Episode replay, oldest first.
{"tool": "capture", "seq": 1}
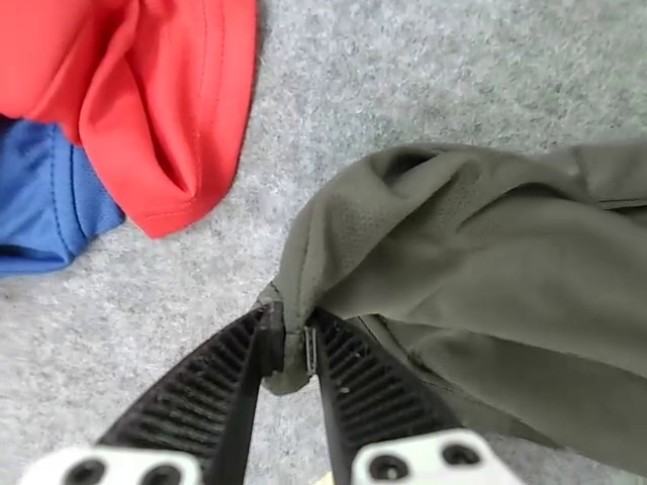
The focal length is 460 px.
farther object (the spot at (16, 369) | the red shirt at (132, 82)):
the spot at (16, 369)
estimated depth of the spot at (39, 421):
214 mm
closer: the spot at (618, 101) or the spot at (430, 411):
the spot at (430, 411)
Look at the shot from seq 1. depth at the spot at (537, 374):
170 mm
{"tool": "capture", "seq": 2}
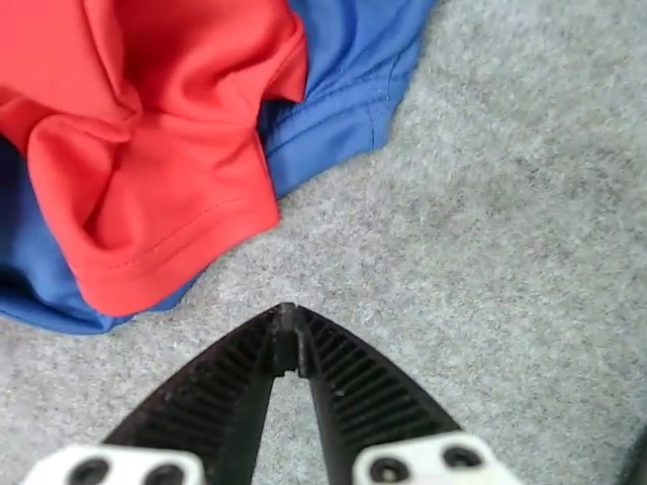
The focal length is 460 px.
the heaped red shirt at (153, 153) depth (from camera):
159 mm
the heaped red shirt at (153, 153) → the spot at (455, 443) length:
131 mm
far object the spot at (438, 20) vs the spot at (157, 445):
the spot at (438, 20)
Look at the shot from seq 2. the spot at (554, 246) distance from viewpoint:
185 mm
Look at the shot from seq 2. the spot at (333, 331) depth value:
115 mm
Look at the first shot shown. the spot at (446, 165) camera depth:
144 mm
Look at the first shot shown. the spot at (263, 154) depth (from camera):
170 mm
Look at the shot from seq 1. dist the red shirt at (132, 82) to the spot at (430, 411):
134 mm
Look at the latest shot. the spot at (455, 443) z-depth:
77 mm
